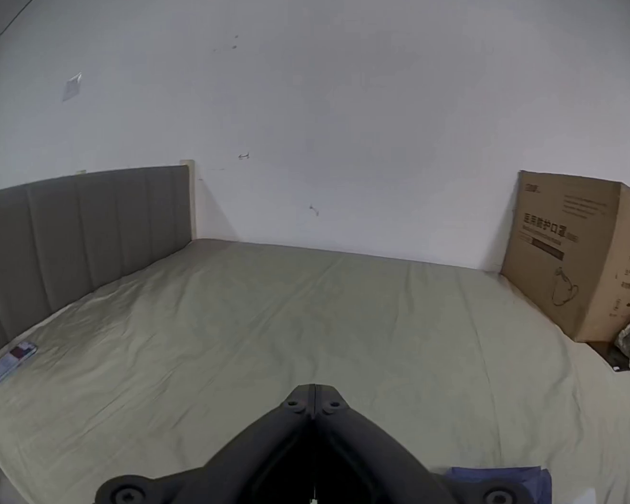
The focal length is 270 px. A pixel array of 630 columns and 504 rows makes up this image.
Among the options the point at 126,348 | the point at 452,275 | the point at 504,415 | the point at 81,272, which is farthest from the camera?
the point at 452,275

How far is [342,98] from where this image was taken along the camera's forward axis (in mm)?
1005

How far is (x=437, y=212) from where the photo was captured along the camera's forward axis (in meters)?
1.082

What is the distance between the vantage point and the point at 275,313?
0.629 m

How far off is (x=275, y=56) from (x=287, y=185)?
1.964ft

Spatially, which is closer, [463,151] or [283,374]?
[283,374]

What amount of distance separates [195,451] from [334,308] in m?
0.471

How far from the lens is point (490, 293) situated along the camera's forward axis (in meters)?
0.844

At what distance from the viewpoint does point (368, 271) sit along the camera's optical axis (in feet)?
3.133

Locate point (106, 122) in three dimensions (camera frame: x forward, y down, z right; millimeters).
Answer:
(1158, -779, -1208)

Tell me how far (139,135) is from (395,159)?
4.226 ft

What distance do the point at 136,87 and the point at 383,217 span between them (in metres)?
1.461

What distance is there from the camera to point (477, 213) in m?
1.053

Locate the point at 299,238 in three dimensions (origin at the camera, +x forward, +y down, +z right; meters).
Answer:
(1.206, -0.060, -0.070)

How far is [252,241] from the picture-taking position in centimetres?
124.1

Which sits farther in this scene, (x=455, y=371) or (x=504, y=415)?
(x=455, y=371)

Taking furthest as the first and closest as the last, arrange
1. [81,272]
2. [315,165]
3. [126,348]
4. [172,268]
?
[315,165] > [172,268] > [81,272] > [126,348]

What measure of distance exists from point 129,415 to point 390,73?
1.316 meters

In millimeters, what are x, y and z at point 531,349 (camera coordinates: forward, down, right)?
(513, 238, 554)

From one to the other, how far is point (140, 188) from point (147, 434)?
831mm

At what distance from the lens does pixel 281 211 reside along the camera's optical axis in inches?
46.60

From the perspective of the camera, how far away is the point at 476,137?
959mm
